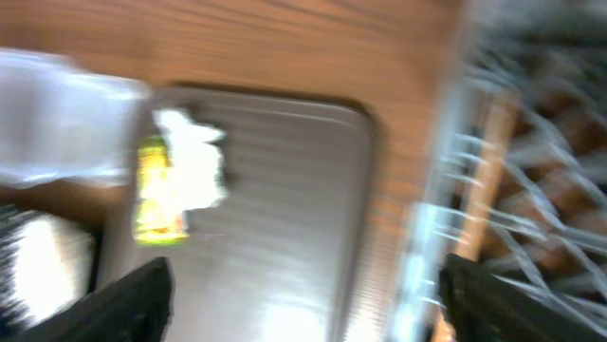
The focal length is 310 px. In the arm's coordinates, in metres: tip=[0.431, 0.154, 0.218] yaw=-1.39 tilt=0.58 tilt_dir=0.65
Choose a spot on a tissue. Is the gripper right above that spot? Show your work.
Tissue: pixel (190, 156)
Going straight down, the gripper lands at: (364, 221)
Error right in the image ≈ -0.191 m
Error up in the image ≈ 0.069 m
Image right, in the arm's axes = (cos(yaw), sin(yaw)) = (cos(-1.39), sin(-1.39)) = (0.180, -0.984)
Image up, in the arm's axes = (-sin(yaw), cos(yaw)) = (0.984, 0.180)
Move = error right · image right + error up · image up = -0.191 · (0.180, -0.984) + 0.069 · (0.984, 0.180) = (0.034, 0.200) m
Target = tip + move = (0.431, 0.154) + (0.034, 0.200) = (0.465, 0.354) m
Distance to move = √(0.034² + 0.200²) = 0.203 m
Lined up (within 0.02 m)? 0.203 ≥ 0.02, so no
